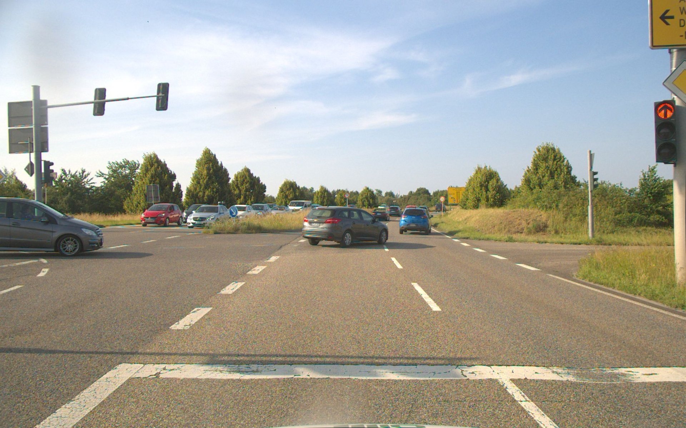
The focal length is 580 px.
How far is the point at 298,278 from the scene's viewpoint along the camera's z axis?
12297 mm

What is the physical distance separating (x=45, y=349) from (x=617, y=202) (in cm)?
3209

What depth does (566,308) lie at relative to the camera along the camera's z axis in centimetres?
918

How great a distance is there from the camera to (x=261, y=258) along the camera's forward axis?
1687 centimetres

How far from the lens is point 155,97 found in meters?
30.0

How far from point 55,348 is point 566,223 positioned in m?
29.4

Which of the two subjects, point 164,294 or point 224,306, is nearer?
point 224,306

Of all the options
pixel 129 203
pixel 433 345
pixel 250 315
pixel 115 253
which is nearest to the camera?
pixel 433 345

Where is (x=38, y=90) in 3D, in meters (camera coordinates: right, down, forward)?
(-16.57, -6.14, 30.83)

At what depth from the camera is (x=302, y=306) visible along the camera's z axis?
29.3ft

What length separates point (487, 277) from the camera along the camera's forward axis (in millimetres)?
13065

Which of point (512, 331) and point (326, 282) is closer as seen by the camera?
point (512, 331)

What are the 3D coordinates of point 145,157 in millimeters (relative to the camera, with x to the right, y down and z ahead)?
(-24640, -6094, 70028)

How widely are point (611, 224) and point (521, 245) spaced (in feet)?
28.7

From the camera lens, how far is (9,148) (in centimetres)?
3137

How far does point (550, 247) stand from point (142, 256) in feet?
50.9

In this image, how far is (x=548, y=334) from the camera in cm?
723

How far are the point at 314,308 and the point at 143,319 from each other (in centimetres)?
241

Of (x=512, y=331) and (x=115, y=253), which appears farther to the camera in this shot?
(x=115, y=253)

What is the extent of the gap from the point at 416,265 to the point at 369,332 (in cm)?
848

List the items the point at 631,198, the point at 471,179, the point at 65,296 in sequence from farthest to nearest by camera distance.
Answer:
the point at 471,179 → the point at 631,198 → the point at 65,296

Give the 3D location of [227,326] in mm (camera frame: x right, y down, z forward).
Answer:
(-1562, 1428, 7423)

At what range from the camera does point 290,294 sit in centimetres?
1012
